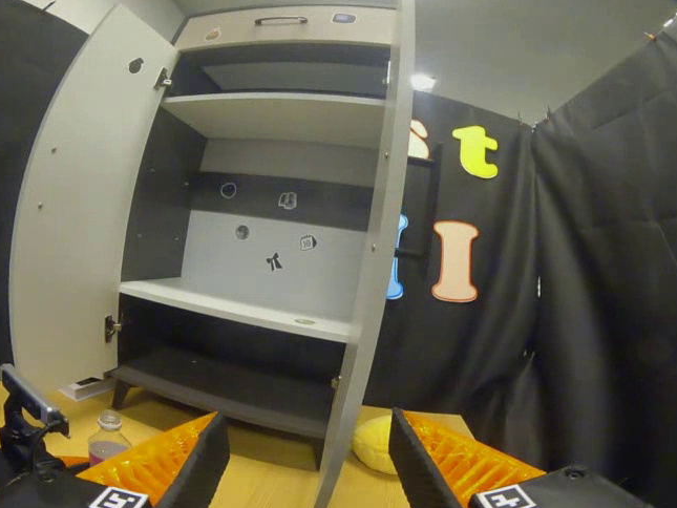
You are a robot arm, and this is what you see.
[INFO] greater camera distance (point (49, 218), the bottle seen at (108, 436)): point (49, 218)
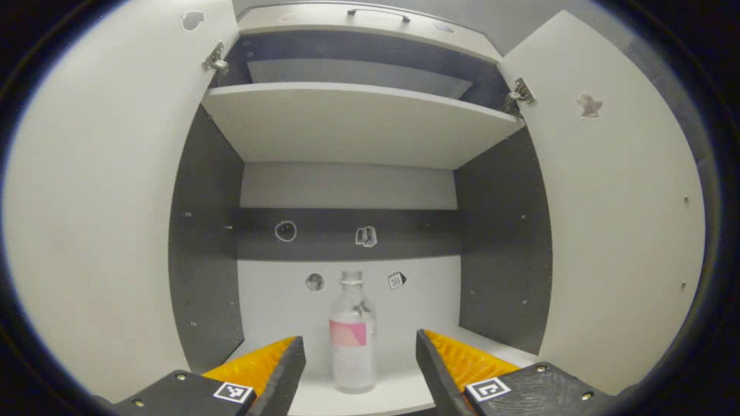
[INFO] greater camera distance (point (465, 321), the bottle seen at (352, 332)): point (465, 321)
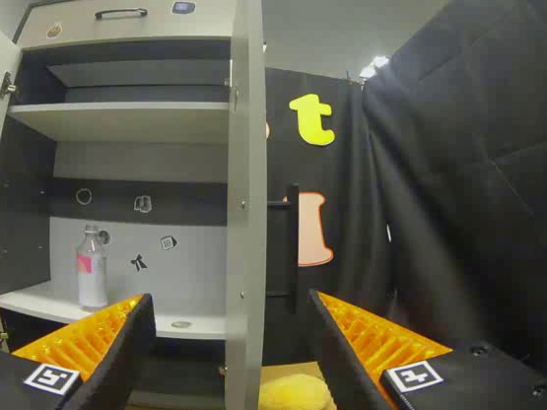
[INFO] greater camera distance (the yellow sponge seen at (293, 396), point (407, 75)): point (407, 75)
